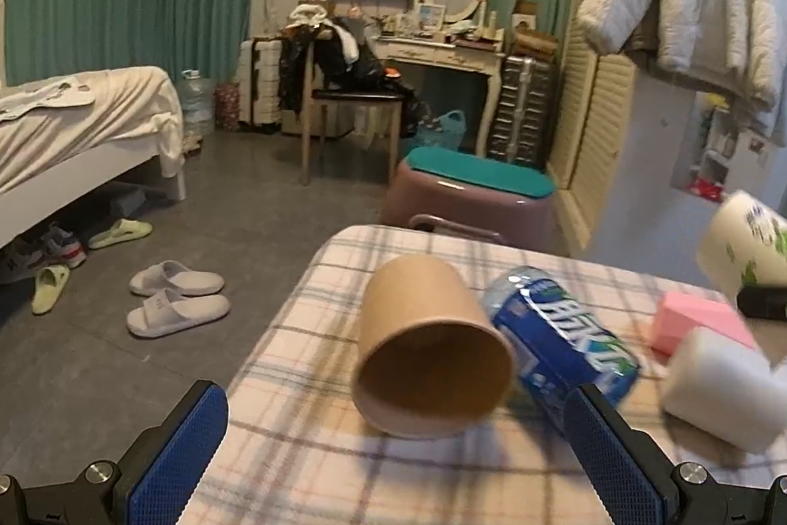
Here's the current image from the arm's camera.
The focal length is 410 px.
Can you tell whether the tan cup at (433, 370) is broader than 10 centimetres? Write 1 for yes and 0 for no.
0
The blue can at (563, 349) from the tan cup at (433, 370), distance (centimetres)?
8.7 centimetres
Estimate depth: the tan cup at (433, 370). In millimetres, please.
265 millimetres
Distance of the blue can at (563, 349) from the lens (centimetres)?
22.0 centimetres
